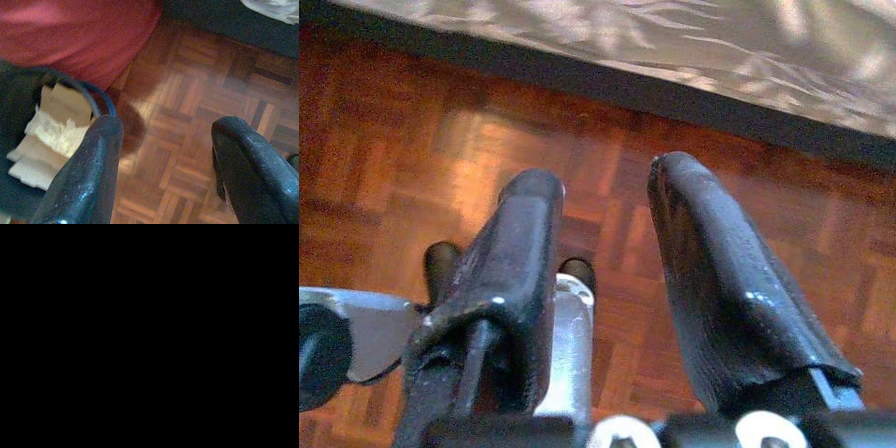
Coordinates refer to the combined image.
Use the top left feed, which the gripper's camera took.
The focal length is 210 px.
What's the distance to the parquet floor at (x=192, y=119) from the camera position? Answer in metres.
Around 0.637 m.
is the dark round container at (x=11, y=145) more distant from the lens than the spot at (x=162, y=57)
no
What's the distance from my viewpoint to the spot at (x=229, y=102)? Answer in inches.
Depth: 24.8 in.
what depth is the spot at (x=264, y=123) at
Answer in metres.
About 0.620 m from the camera.
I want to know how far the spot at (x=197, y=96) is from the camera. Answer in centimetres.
The camera is 63.8 cm from the spot at (x=197, y=96).
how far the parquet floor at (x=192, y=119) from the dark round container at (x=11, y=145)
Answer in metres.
Looks like 0.496 m.
